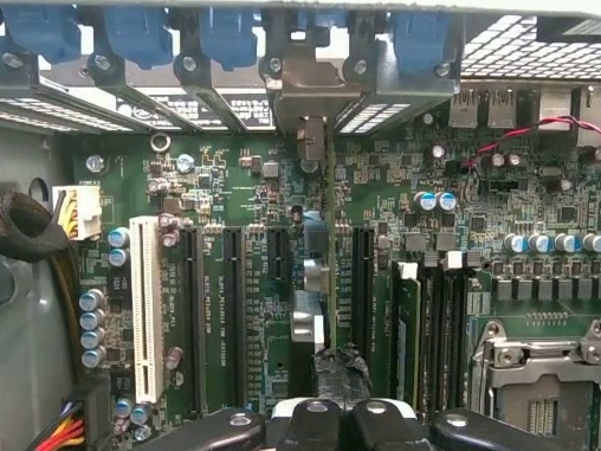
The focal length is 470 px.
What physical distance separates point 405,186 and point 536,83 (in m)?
0.071

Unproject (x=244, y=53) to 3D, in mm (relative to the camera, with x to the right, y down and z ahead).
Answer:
(-13, -38, 105)

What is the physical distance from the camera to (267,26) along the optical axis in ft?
0.356

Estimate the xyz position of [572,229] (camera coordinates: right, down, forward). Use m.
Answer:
(0.136, 0.002, 0.227)

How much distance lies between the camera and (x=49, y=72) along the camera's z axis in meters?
0.114

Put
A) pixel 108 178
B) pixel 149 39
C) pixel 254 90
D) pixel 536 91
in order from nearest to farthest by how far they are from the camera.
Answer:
1. pixel 149 39
2. pixel 254 90
3. pixel 536 91
4. pixel 108 178

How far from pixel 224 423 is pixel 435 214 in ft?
0.517

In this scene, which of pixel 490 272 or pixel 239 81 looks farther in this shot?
pixel 490 272

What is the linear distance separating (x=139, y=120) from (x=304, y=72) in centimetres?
9.7

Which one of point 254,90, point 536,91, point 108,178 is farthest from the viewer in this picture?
point 108,178

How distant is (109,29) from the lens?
3.83 inches

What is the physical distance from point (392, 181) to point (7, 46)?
0.531 feet

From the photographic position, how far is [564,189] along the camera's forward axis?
216 millimetres

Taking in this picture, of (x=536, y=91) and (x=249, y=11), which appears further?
(x=536, y=91)

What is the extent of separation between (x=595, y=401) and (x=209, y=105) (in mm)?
240

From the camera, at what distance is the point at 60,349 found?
8.69 inches

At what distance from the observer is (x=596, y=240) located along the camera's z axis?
8.69 inches

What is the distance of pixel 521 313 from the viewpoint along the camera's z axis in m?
0.231

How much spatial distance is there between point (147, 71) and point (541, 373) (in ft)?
0.738

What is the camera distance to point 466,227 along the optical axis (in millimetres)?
226

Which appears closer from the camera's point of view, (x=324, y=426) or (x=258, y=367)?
(x=324, y=426)

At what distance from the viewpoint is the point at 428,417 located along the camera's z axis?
23.1 cm

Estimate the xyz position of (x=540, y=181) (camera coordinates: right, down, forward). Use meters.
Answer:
(0.118, -0.022, 0.225)
